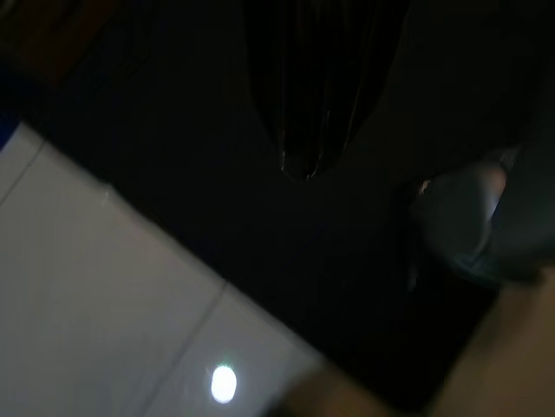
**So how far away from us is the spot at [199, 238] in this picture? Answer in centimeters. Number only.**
58.9

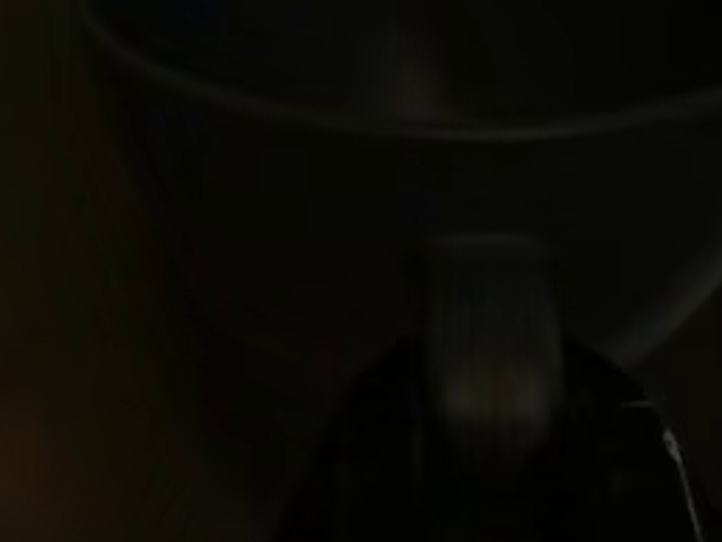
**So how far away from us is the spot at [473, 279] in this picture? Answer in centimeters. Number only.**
10.2

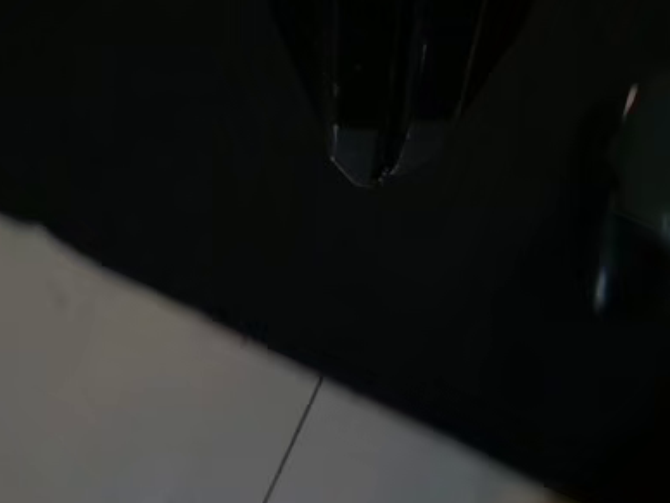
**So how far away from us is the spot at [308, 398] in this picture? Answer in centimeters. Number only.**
59.2

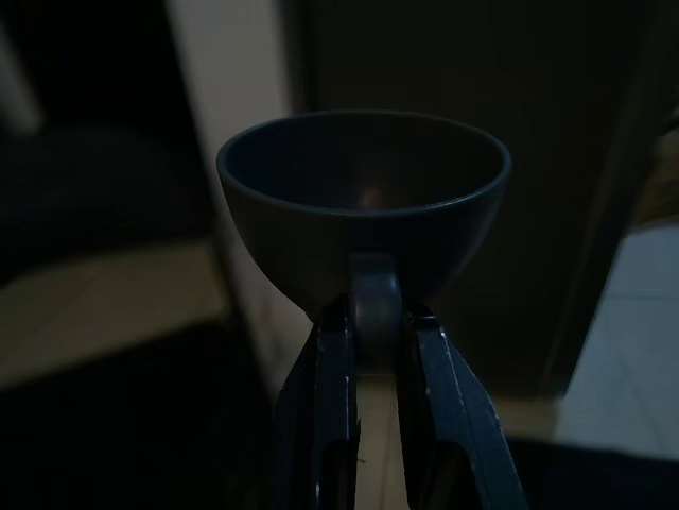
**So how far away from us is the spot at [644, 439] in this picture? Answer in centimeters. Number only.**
91.2

